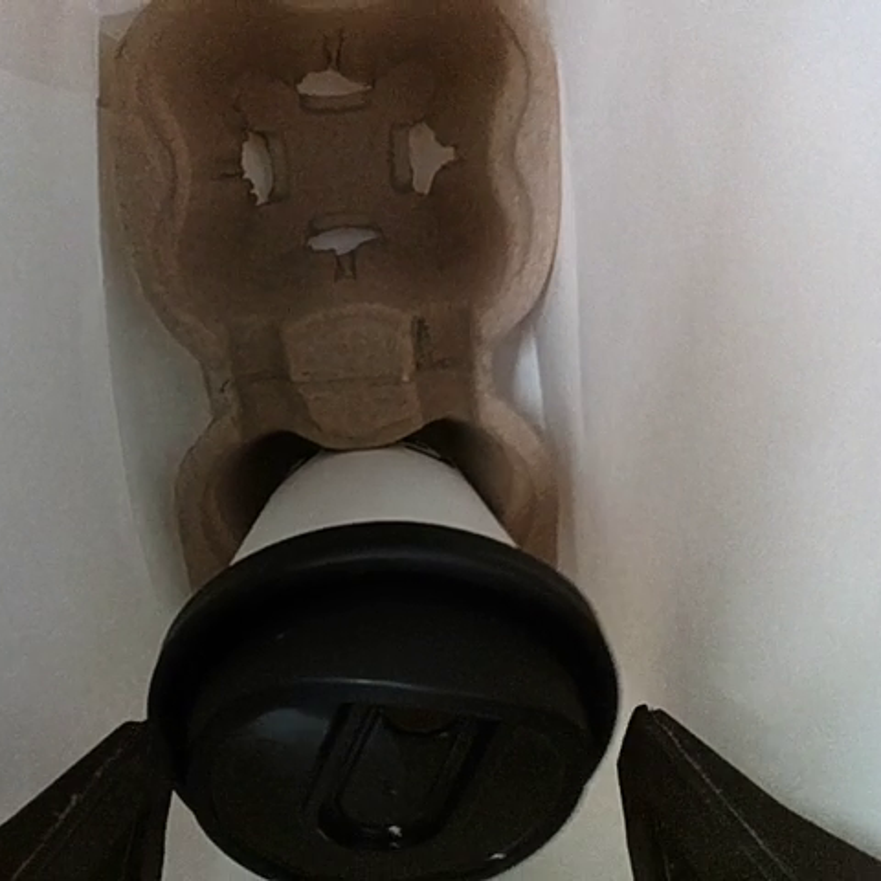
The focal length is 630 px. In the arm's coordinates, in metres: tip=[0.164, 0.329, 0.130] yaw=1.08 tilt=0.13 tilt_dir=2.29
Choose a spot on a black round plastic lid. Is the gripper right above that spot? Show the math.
Black round plastic lid: pixel (382, 681)
Spot straight below the gripper: (392, 756)
Gap right in the picture ≈ -0.001 m
Gap up in the picture ≈ 0.028 m
Picture right, in the arm's axes = (cos(yaw), sin(yaw)) = (cos(1.08), sin(1.08)) = (0.471, 0.882)
Picture up, in the arm's axes = (-sin(yaw), cos(yaw)) = (-0.882, 0.471)
Move = gap right · picture right + gap up · picture up = -0.001 · (0.471, 0.882) + 0.028 · (-0.882, 0.471) = (-0.025, 0.012) m
New position = tip + move = (0.164, 0.329) + (-0.025, 0.012) = (0.139, 0.341) m
Length of the move = √((-0.025)² + 0.012²) = 0.028 m
Lined up (within 0.02 m)? 0.028 ≥ 0.02, so no
